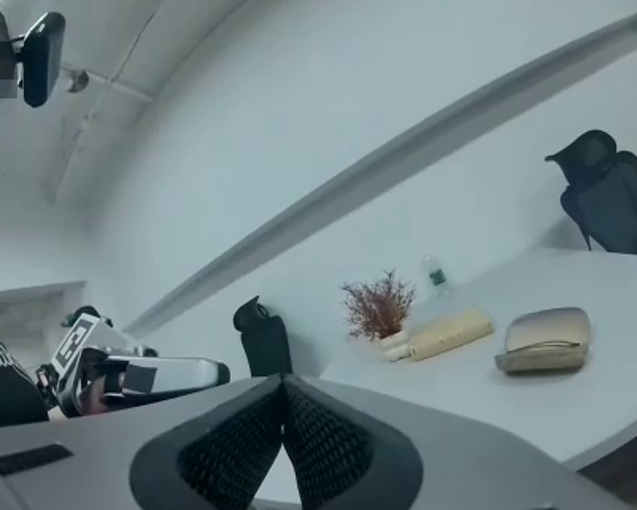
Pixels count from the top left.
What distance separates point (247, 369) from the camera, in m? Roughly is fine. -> Approximately 1.53m
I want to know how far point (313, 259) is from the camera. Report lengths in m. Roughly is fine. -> Approximately 1.32m
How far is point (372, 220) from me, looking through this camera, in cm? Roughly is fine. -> Approximately 120cm
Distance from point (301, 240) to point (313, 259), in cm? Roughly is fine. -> Approximately 13cm
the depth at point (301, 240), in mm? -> Approximately 1335mm
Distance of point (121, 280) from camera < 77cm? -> No
